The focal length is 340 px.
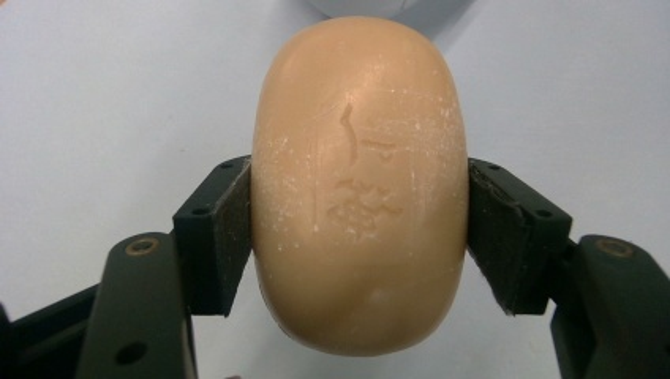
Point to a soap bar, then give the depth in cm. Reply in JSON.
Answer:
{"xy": [359, 185], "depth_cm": 8.1}

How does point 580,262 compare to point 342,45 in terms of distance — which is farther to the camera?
point 342,45

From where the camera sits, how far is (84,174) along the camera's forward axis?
0.20 m

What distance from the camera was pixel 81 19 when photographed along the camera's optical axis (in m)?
0.21

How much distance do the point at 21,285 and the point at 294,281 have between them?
0.19 m

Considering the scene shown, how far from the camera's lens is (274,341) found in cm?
17.7

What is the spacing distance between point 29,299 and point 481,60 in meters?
0.28

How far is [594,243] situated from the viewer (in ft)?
0.23

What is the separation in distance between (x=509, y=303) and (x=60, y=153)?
0.24m

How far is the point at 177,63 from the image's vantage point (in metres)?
0.21

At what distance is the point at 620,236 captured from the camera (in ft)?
0.58

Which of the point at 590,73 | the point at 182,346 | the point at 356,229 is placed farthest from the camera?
the point at 590,73

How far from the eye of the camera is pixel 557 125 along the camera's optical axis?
18.9 centimetres

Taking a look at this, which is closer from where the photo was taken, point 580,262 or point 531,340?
point 580,262

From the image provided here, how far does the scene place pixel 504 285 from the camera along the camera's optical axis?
0.267 feet

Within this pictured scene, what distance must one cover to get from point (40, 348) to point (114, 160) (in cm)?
16.2

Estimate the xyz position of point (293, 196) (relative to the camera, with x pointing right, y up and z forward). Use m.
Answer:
(-0.010, -0.002, 0.083)

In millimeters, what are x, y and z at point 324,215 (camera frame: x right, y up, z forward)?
(-2, -6, 81)
